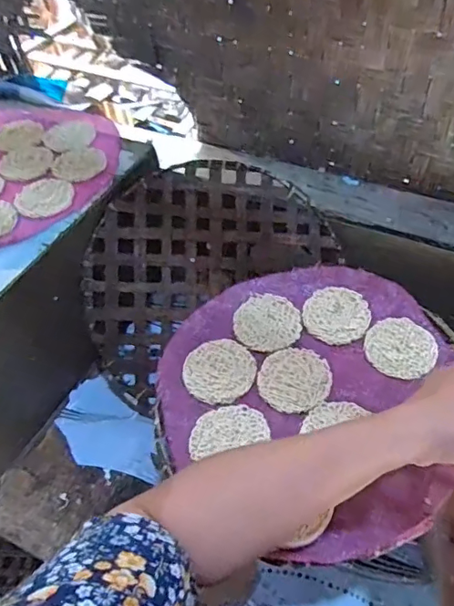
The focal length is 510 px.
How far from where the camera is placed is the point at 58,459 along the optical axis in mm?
746

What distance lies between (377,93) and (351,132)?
87mm

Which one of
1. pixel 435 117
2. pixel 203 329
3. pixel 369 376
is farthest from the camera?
pixel 435 117

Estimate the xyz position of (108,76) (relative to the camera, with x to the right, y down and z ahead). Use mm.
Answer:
(-285, -553, 1303)

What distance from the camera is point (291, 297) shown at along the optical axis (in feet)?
2.065

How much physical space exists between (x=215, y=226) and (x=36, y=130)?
34.7 cm

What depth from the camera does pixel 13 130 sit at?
86.5 cm

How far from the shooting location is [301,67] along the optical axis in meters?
0.842

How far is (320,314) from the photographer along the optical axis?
0.605 meters

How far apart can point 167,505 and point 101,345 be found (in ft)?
1.462

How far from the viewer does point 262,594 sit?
604 millimetres

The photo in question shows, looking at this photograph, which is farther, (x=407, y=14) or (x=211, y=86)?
(x=211, y=86)

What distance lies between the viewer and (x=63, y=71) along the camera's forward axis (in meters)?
1.301

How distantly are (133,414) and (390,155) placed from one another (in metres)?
0.617

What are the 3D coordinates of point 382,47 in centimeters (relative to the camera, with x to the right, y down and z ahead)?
(23.1, -37.7, 75.6)

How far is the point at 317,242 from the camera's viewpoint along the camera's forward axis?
77.4 centimetres

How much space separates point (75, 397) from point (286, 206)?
17.20 inches

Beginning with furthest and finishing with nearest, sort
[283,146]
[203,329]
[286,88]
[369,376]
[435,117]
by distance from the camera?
[283,146], [286,88], [435,117], [203,329], [369,376]

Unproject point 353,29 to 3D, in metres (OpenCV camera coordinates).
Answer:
(0.188, -0.400, 0.757)

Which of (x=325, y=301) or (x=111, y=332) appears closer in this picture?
(x=325, y=301)

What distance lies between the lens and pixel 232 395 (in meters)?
0.548

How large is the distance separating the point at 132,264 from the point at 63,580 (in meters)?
0.522

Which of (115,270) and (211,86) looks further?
(211,86)
